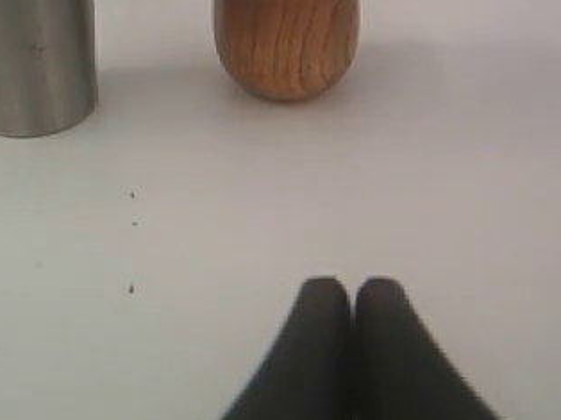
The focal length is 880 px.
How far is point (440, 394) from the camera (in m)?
0.086
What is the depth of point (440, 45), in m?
0.527
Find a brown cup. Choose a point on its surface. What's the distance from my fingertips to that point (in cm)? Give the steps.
Where the fingertips would meet: pixel (341, 379), depth ≈ 12.0 cm
Brown cup: pixel (286, 2), depth ≈ 40.8 cm
Ahead = object depth − fingertip depth = 40.8 − 12.0 = 28.8 cm
Right of the fingertips ≈ -2.2 cm
Down from the fingertips ≈ -9.4 cm
Straight-line distance = √(ahead² + right² + down²) = √(28.8² + (-2.2)² + (-9.4)²) = 30.4 cm
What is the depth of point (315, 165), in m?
0.419
